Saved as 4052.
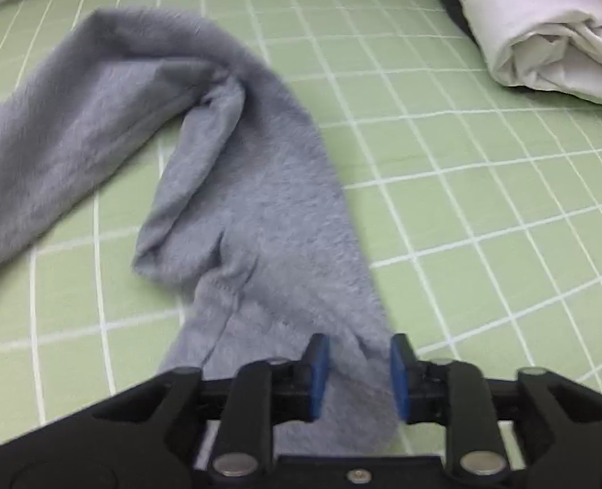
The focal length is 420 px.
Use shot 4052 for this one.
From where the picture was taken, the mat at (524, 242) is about 8.3 in away.
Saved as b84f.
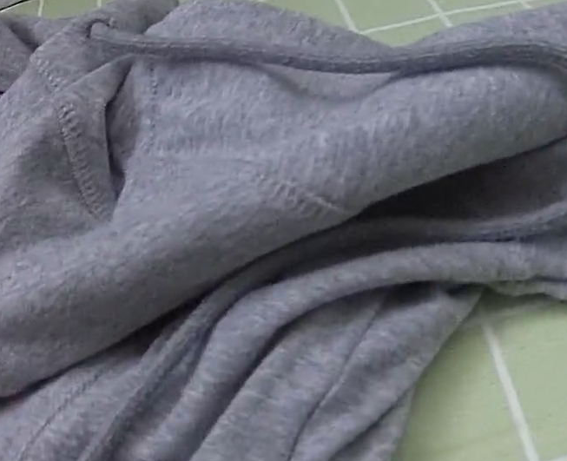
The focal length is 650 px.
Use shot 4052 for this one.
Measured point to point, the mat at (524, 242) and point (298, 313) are 5.4 in apart.
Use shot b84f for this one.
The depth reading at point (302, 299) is 6.4 in.
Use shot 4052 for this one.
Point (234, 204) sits 7.1 in from the camera.
